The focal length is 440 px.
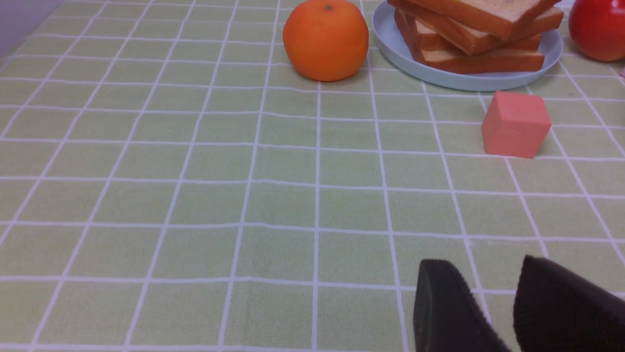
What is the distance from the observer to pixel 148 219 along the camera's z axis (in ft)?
0.927

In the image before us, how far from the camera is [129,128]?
34.2 cm

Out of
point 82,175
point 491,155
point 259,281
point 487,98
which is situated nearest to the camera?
point 259,281

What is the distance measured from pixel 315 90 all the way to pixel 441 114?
0.360 ft

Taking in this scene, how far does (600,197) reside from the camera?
0.313 m

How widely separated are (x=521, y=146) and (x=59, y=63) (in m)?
0.398

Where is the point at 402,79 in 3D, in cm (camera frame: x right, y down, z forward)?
(8.0, -9.3, 40.4)

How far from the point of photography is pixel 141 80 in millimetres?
385

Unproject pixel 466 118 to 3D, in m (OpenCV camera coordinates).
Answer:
(0.127, -0.053, 0.369)

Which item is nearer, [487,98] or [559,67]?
[487,98]

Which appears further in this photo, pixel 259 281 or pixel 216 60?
pixel 216 60

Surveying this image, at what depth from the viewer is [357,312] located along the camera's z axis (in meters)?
0.245

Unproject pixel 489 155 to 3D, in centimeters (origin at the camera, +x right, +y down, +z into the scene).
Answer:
(13.3, -2.0, 33.8)

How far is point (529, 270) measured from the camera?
0.112 metres

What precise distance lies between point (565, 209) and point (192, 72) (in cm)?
31.9

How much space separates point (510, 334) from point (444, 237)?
0.067 m

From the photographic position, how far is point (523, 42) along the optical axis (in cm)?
40.3

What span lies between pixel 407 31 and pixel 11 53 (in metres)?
0.370

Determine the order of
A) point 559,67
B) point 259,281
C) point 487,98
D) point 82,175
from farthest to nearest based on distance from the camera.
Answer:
1. point 559,67
2. point 487,98
3. point 82,175
4. point 259,281

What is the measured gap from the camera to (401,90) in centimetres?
39.1

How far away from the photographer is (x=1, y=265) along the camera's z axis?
256 mm

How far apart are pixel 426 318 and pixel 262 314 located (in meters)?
0.160

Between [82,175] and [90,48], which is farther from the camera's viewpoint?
[90,48]
